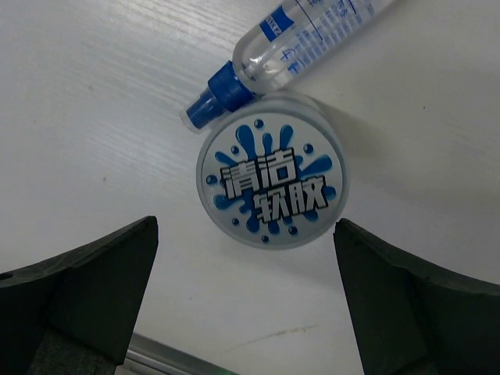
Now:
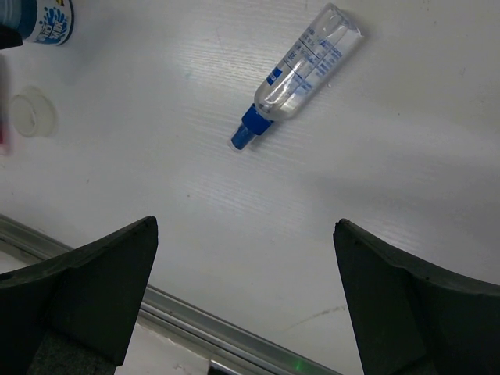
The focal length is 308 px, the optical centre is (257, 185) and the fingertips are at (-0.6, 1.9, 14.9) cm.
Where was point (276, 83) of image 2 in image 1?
[279, 38]
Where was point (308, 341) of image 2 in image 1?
[254, 361]
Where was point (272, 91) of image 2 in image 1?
[268, 49]
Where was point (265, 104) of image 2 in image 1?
[249, 65]
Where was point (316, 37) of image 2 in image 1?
out of view
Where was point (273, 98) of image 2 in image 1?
[265, 58]
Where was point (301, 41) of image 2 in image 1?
out of view
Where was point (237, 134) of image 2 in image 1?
[198, 105]
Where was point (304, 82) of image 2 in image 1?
[318, 43]
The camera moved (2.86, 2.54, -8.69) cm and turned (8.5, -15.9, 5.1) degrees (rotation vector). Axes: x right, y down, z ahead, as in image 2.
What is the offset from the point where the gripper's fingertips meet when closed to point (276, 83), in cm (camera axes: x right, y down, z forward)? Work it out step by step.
In image 1: (279, 38)
Lens distortion: small
Corrected for the turn = (279, 38) rotated by (-8.5, 15.9, -5.1) degrees = (353, 80)
Disparity in x = 353 - 276 = 77 px
Pixels from centre = 353 - 257 = 96 px
Depth = (focal length * move right - pixels from centre * move ahead) / disparity = (308 * 2.86 - 96 * (-8.69)) / 77 = (880.88 - (-834.24)) / 77 = 1715.12 / 77 = 22.3 cm
Right of the camera = (x - centre x) * depth / focal length = (276 - 257) * 22.3 / 308 = 1.4 cm
Down from the camera = (y - centre y) * depth / focal length = (83 - 185) * 22.3 / 308 = -7.4 cm
From the fingertips = (right, down, depth) - fingertips = (1.4, -7.4, 22.3) - (-0.6, 1.9, 14.9) = (2.0, -9.3, 7.4) cm
If I closed now, would that point be between the fingertips? no
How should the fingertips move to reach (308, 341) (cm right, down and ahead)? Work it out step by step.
In image 1: (254, 361)
Lens distortion: small
Corrected for the turn = (254, 361) rotated by (-8.5, 15.9, -5.1) degrees = (367, 434)
Disparity in y = 434 - 341 = 93 px
Pixels from centre = 434 - 185 = 249 px
Depth = (focal length * move down - pixels from centre * move ahead) / disparity = (308 * 2.54 - 249 * (-8.69)) / 93 = (782.32 - (-2163.81)) / 93 = 2946.13 / 93 = 31.7 cm
Right of the camera: about 5.4 cm
Down from the camera: about 16.2 cm
From the fingertips = (right, down, depth) - fingertips = (5.4, 16.2, 31.7) - (-0.6, 1.9, 14.9) = (6.0, 14.3, 16.8) cm
If I closed now, would that point be between the fingertips? no
